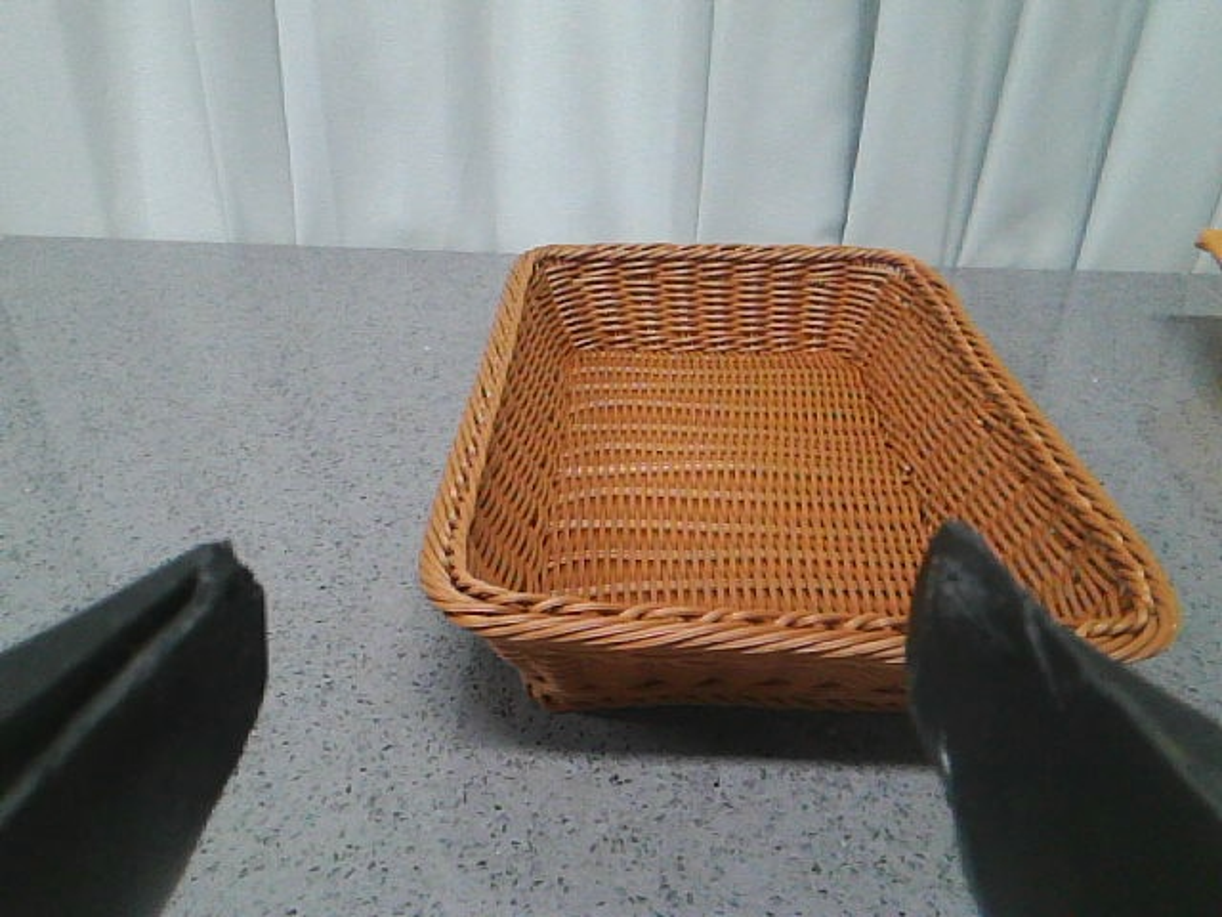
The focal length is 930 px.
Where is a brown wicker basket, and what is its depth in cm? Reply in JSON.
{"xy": [764, 631], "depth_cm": 27.6}
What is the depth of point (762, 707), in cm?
33.4
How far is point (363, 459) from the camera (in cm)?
47.2
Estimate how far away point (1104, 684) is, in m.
0.07
